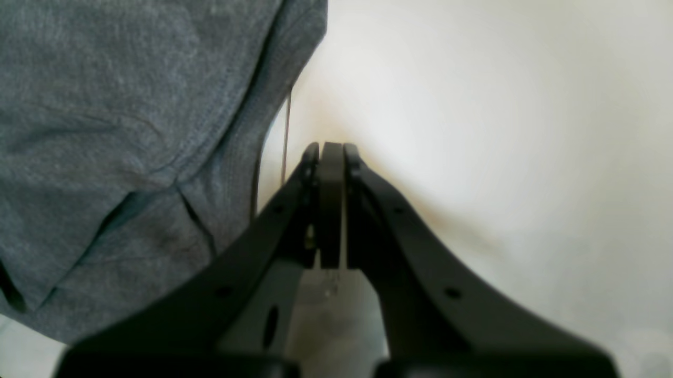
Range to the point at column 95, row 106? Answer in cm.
13.6 centimetres
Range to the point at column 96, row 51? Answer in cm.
13.4 centimetres
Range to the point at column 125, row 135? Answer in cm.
13.8 centimetres
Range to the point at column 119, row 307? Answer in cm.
15.2 centimetres
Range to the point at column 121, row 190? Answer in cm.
14.0 centimetres
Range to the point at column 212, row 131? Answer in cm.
13.8 centimetres
